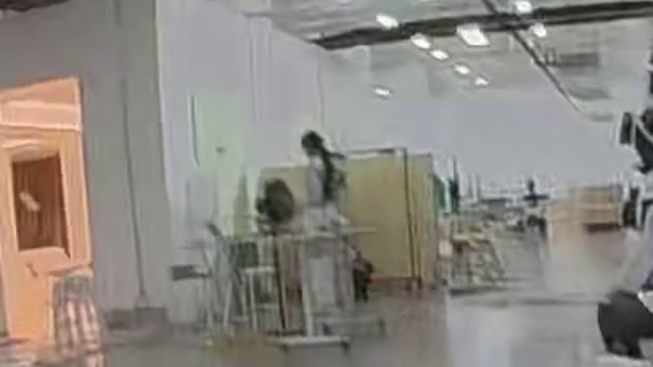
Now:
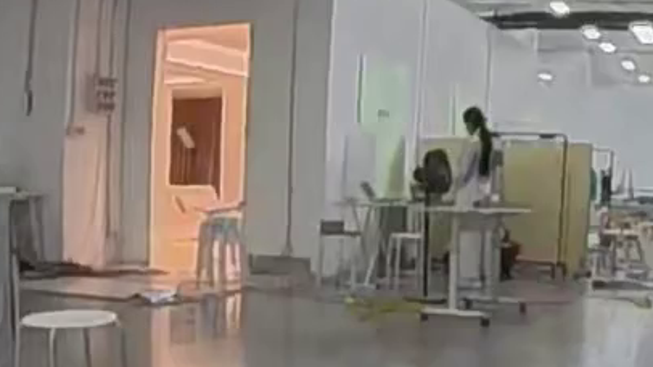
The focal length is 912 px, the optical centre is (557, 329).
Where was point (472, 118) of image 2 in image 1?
[310, 142]
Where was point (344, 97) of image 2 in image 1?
[180, 138]
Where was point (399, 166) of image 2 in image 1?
[243, 201]
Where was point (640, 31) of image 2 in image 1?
[469, 34]
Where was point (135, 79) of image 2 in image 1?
out of view
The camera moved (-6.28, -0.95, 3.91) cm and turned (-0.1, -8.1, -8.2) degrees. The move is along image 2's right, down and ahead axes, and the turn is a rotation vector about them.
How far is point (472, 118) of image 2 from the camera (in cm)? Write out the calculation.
In image 1: (310, 142)
Lens distortion: too large to triangulate
Estimated depth ≈ 740.8 cm
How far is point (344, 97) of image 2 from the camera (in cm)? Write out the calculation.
In image 1: (180, 138)
Lens distortion: too large to triangulate
Estimated depth ≈ 739.6 cm
